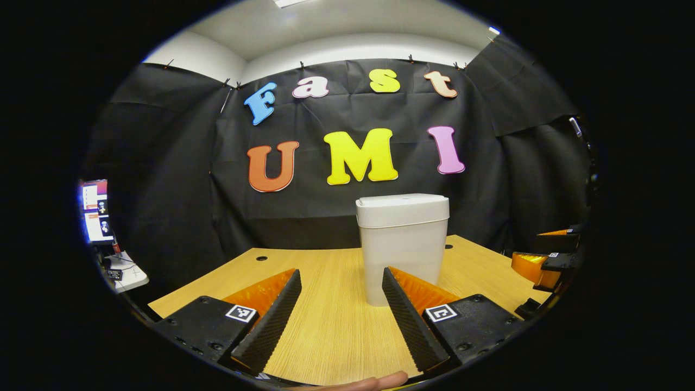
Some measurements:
Prompt: From where the camera is, is the white garbage bin near column 402, row 244 the more distant one compared to the spot at pixel column 238, row 247? (yes/no)
Response: no

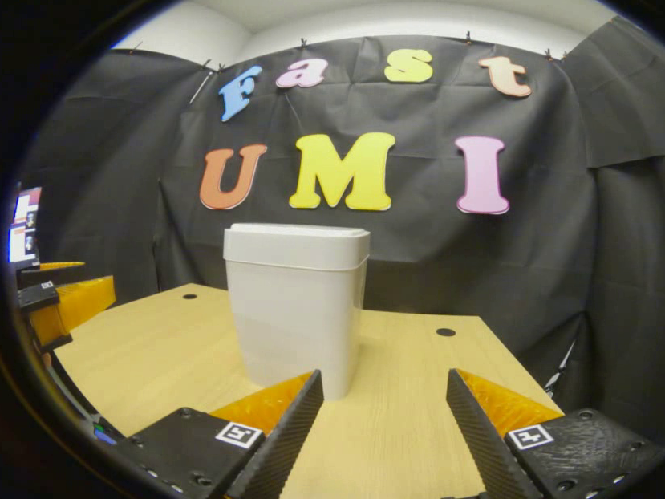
Prompt: From where the camera is, is the spot at pixel column 401, row 195 the more distant one compared to the bin near column 296, row 307? (yes/no)
Response: yes

